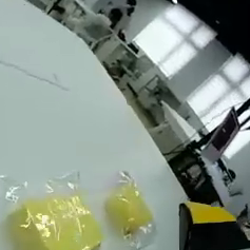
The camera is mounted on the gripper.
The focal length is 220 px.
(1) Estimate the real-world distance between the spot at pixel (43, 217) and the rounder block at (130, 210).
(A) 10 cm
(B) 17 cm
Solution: (B) 17 cm
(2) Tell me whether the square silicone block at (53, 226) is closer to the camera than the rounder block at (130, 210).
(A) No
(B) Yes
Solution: (B) Yes
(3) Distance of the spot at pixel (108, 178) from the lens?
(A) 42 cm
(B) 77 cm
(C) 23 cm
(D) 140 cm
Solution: (A) 42 cm
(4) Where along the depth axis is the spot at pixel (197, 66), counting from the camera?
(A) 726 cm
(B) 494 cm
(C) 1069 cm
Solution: (B) 494 cm
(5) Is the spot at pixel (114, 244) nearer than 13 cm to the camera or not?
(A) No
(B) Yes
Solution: (A) No
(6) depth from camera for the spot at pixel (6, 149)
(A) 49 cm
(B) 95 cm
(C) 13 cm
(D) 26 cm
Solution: (D) 26 cm
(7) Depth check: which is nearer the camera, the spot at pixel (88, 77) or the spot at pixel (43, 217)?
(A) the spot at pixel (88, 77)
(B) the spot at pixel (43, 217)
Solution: (B) the spot at pixel (43, 217)
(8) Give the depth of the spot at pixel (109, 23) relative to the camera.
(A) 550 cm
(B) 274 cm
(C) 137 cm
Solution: (B) 274 cm
